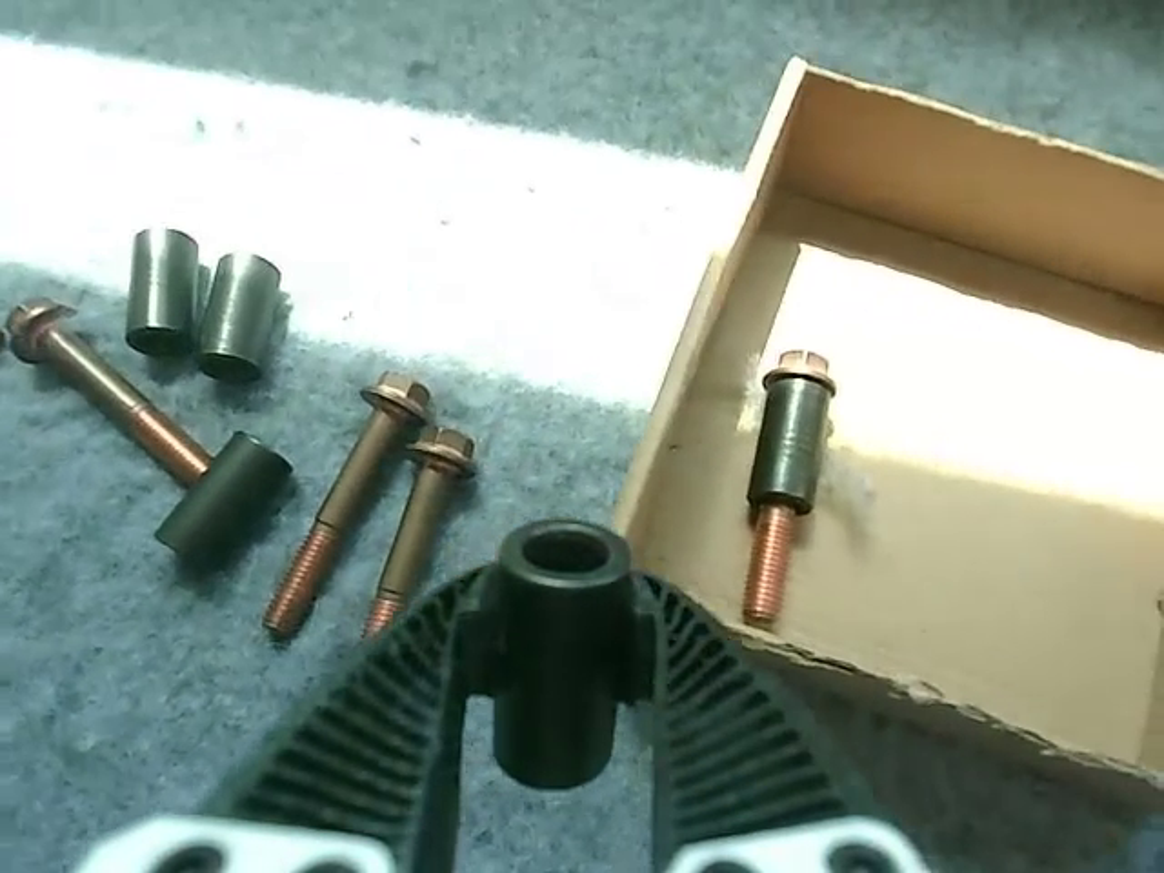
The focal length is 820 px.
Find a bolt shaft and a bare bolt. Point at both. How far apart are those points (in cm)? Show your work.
Bolt shaft: pixel (70, 355), depth ≈ 22.9 cm
Bare bolt: pixel (397, 399), depth ≈ 22.2 cm
Difference in the image plane ≈ 9.4 cm
Depth difference = 22.9 − 22.2 = 0.7 cm
Straight-line distance = √(difference in the image plane² + depth difference²) = √(9.4² + 0.7²) = 9.4 cm
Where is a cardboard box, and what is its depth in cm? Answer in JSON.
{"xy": [968, 262], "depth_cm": 26.3}
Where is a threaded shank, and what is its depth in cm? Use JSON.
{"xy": [313, 562], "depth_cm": 21.4}
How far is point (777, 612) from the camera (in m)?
0.22
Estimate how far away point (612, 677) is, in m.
0.12
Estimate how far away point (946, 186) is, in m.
0.25
